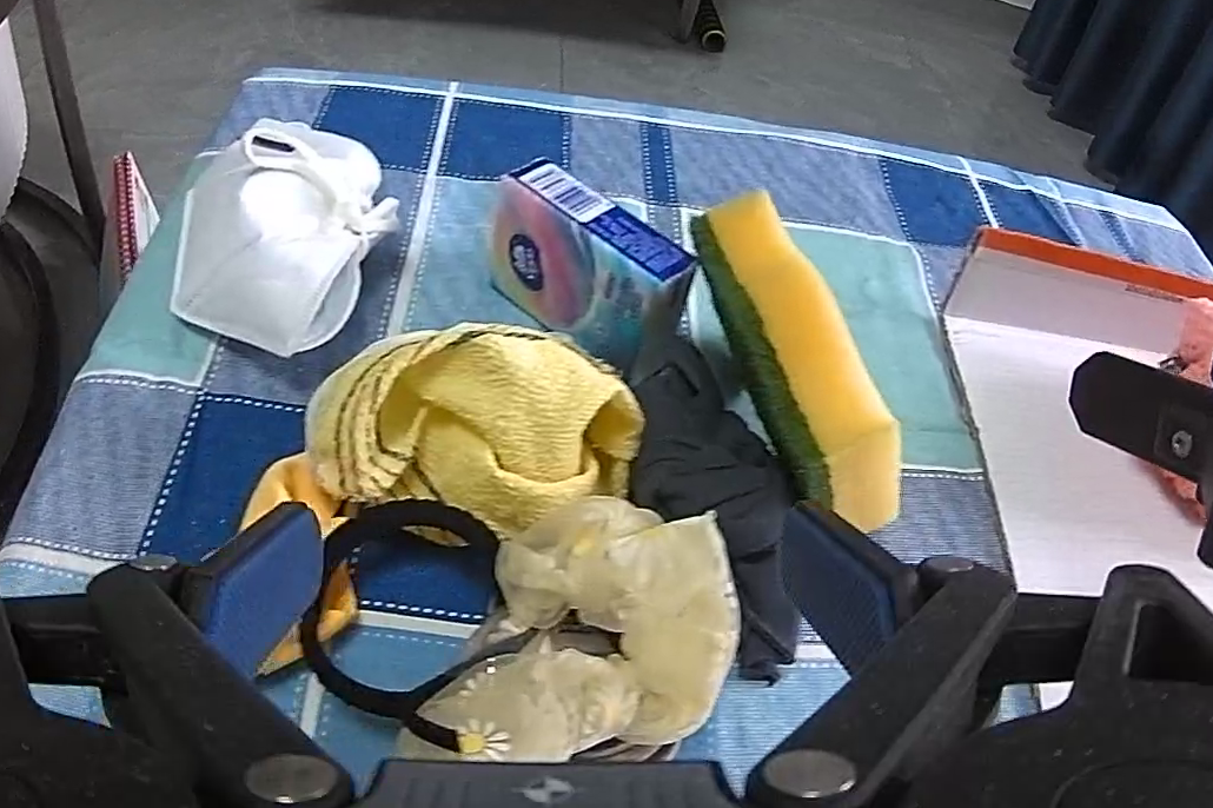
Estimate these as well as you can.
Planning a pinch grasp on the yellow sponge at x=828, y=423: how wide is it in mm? 33 millimeters
